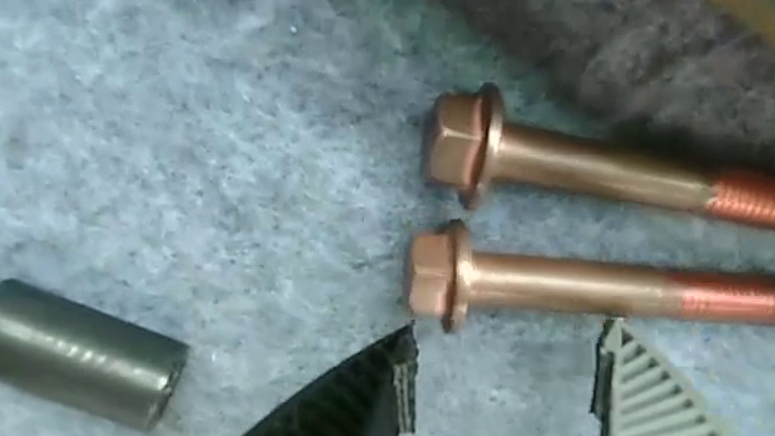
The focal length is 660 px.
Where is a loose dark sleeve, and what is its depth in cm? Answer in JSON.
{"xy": [75, 351], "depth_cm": 11.5}
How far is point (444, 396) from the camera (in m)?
0.135
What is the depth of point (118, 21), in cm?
10.8
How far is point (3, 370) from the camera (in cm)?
11.6
